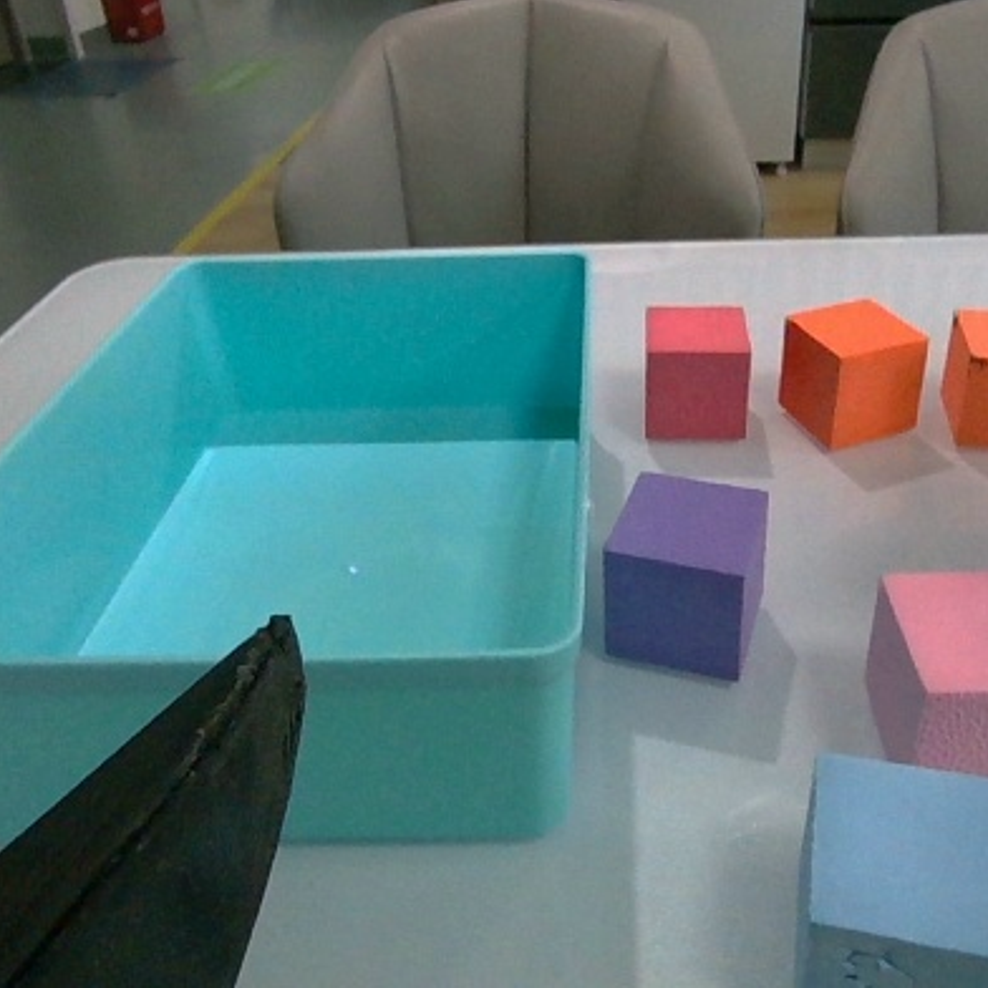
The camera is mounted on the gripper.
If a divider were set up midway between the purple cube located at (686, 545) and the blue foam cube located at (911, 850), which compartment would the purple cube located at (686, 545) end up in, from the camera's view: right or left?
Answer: left
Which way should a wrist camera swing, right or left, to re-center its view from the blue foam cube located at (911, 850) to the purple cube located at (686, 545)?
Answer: left
